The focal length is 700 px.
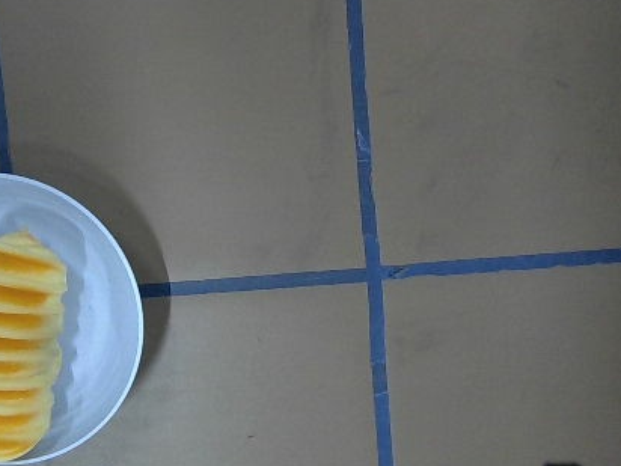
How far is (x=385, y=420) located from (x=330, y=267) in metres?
0.114

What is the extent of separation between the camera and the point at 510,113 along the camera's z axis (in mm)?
464

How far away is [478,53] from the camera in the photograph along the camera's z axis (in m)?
0.460

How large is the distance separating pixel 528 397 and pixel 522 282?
0.263 ft

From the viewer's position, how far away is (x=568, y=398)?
48.9 centimetres

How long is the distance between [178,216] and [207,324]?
0.078 m

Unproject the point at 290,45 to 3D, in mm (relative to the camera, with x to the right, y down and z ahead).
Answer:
(-13, -123, 459)

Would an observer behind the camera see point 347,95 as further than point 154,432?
No

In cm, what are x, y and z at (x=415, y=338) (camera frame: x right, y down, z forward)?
(7.1, 7.2, 48.4)

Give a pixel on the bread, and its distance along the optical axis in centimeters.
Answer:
[8,343], 44.1 centimeters

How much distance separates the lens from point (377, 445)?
494 mm

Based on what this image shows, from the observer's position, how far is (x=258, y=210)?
47.4 centimetres

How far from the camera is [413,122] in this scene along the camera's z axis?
466 millimetres

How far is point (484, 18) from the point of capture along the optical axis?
45.7 cm

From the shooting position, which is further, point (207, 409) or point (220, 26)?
point (207, 409)

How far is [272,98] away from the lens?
464mm

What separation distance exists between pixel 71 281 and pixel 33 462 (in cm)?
13.9
